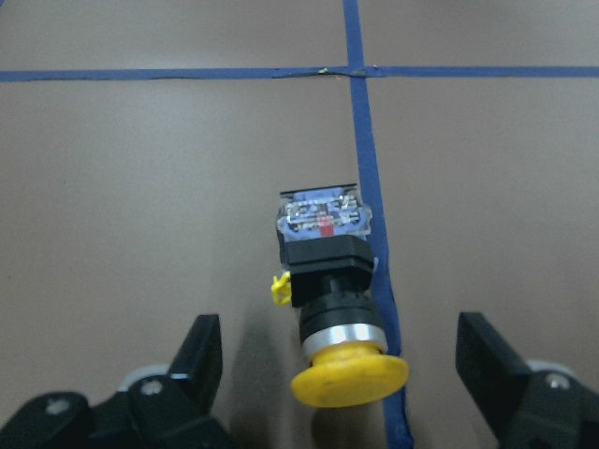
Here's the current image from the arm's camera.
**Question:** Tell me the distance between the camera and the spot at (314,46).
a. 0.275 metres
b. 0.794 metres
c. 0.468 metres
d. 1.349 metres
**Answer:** a.

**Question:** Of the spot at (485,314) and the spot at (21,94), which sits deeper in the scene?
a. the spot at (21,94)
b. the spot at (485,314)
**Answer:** a.

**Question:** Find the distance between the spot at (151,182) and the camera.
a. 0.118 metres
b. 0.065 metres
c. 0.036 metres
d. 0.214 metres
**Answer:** d.

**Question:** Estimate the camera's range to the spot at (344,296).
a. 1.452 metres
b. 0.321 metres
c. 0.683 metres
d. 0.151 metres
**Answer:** d.

